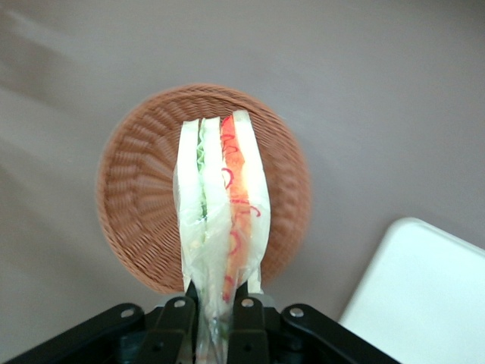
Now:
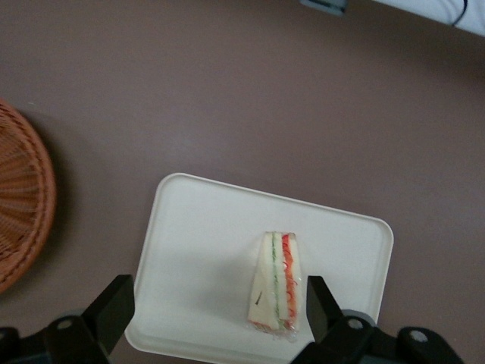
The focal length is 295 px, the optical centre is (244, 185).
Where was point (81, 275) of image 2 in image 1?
[293, 293]
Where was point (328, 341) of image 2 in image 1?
on the gripper
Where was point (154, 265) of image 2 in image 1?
[366, 303]
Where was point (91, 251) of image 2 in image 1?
[308, 273]
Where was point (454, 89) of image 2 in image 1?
out of view
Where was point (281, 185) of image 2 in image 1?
out of view
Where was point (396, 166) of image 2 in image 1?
out of view
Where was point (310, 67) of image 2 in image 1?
out of view
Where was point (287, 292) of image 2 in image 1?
out of view
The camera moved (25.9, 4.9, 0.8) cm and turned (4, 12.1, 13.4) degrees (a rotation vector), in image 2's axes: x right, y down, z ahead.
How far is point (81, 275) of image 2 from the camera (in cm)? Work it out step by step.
Same point in image 1: (293, 293)
Lens distortion: small
Without the rotation = (293, 293) rotated by (-4, -12.1, -13.4) degrees = (257, 307)
Disparity in x = 257 - 81 = 176 px
Pixels from centre = 257 - 244 = 13 px
Depth = (focal length * move right - pixels from centre * move ahead) / disparity = (295 * 25.9 - 13 * 0.8) / 176 = (7640.5 - 10.4) / 176 = 7630.1 / 176 = 43.4 cm
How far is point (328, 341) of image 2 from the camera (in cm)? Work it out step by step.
Same point in image 1: it moves with the camera, so can't triangulate
Estimated depth: about 9.3 cm
